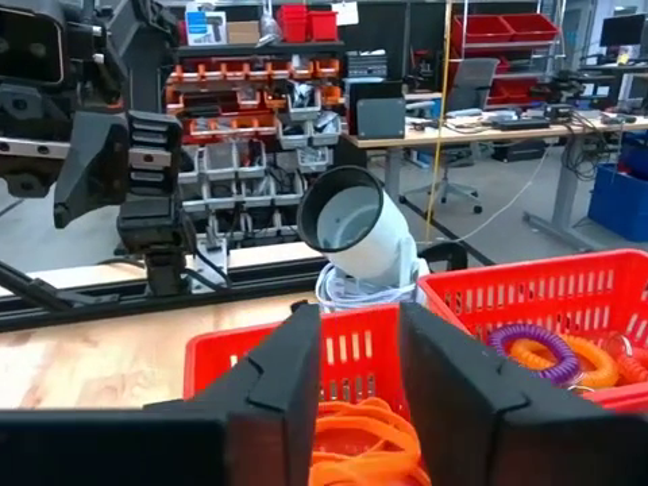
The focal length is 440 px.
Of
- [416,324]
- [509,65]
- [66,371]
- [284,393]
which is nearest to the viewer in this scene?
[284,393]

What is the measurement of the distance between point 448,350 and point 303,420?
0.03 m

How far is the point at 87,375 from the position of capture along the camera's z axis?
47.9 cm

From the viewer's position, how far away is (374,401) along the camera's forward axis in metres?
0.23

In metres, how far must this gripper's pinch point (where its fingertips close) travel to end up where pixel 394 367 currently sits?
0.14

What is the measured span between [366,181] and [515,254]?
236.7 cm

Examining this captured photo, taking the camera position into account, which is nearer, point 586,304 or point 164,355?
point 586,304

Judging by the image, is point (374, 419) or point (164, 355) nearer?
point (374, 419)

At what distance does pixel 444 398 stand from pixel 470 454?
0.01m

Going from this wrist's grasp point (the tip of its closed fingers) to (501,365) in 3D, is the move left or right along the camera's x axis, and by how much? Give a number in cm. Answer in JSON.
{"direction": "right", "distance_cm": 2.1}

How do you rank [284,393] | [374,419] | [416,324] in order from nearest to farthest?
[284,393] → [416,324] → [374,419]

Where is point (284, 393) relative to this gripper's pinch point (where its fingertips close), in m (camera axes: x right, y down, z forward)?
(-0.014, 0.002, -0.047)

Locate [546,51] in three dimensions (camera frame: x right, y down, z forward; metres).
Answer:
(1.939, -1.670, 3.842)

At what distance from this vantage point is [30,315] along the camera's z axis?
1.852ft

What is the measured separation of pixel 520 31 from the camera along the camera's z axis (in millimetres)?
3786

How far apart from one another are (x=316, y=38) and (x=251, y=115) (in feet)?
1.52

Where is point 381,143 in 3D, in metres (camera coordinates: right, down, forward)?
(0.270, -0.468, 2.074)

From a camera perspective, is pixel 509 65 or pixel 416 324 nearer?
pixel 416 324

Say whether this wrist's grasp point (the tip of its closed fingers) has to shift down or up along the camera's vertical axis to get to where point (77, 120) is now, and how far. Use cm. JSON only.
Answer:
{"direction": "up", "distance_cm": 9.0}

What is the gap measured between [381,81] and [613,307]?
6.279 ft

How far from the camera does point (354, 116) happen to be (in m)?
2.10

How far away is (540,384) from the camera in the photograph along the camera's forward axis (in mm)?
66

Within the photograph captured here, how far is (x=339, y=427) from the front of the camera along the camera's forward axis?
22.0 cm

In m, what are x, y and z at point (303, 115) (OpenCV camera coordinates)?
(-0.100, -0.603, 2.070)

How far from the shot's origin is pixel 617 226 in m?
2.81

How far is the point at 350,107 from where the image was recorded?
2123 mm

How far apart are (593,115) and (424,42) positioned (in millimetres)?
2022
